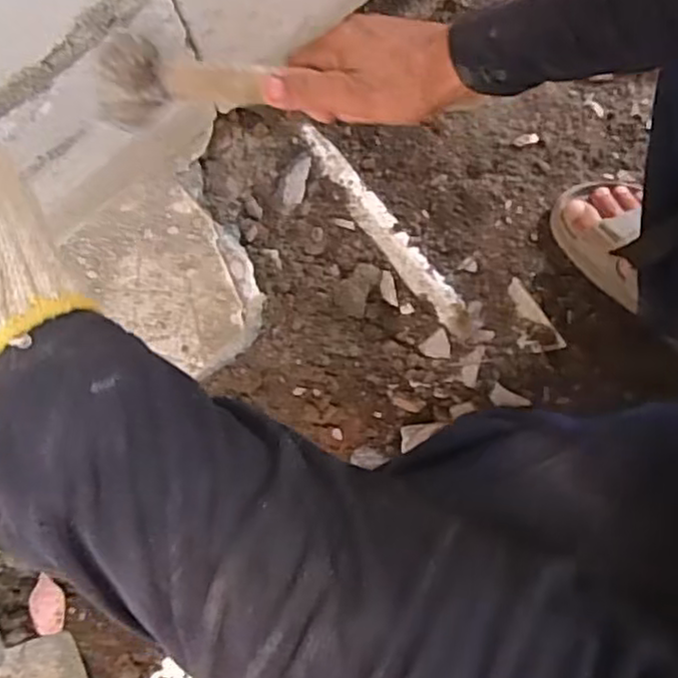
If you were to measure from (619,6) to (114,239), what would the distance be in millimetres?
462

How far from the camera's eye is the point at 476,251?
2.348ft

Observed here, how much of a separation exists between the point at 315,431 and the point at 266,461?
0.537 m

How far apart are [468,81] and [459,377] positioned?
1.144 ft

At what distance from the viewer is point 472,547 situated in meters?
0.204

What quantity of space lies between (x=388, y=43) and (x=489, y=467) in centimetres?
29.6

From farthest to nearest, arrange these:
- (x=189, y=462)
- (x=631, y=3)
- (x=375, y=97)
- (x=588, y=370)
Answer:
(x=588, y=370), (x=375, y=97), (x=631, y=3), (x=189, y=462)

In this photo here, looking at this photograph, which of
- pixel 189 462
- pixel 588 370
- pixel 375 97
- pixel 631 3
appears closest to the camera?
pixel 189 462

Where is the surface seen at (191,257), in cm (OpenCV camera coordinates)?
(-13.9, -7.7, 64.2)

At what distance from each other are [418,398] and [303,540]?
53.9 centimetres

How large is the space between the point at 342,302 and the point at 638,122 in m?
0.399

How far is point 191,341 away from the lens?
0.633m

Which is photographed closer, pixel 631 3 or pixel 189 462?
pixel 189 462

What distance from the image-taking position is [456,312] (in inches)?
27.93

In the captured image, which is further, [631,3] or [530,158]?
[530,158]

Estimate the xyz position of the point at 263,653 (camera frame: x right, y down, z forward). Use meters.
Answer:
(-0.019, 0.079, 0.173)

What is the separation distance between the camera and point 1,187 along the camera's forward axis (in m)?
0.198

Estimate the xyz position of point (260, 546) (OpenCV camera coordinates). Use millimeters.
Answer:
(-20, 54, 177)

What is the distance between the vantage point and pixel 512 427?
33.0cm

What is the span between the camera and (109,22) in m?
0.455

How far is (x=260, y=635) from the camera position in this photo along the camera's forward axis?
172mm

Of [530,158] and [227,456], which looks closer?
[227,456]

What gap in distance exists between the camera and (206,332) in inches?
25.01
